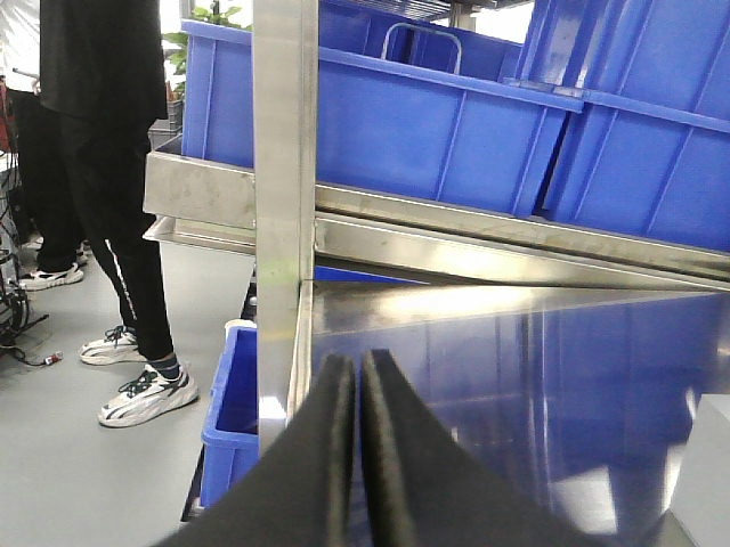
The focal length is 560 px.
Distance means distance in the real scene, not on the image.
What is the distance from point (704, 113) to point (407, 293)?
428 millimetres

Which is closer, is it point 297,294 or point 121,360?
point 297,294

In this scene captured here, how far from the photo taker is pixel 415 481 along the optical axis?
72 millimetres

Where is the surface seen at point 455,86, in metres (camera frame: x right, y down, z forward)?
(0.118, -0.186, 0.640)

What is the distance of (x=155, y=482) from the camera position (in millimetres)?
1406

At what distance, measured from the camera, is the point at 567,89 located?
29.43 inches

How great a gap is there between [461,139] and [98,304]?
1.99 meters

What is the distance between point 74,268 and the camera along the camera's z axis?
2.46m

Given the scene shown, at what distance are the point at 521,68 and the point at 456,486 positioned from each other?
97.8 cm

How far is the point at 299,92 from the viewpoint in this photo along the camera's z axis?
0.58 metres

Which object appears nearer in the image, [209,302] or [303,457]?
[303,457]

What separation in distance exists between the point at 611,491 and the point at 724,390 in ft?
0.62

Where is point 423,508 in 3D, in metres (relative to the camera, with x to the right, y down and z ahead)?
(0.008, 0.030, 0.066)

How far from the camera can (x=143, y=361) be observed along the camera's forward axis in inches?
75.13

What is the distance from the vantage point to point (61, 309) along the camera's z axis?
222.4cm

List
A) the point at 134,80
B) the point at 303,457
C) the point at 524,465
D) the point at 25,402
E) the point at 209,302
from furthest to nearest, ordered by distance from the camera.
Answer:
the point at 209,302, the point at 25,402, the point at 134,80, the point at 524,465, the point at 303,457

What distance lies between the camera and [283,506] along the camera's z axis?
6.7 cm

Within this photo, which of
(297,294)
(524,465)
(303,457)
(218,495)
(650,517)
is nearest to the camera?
(303,457)

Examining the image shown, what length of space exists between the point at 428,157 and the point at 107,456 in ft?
4.12

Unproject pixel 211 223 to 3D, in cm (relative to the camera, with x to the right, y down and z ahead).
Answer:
(-16.7, -3.1, 67.5)

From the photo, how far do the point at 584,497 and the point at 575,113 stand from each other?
1.661 ft

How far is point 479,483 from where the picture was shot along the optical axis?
7.2cm

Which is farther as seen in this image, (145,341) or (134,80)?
(145,341)
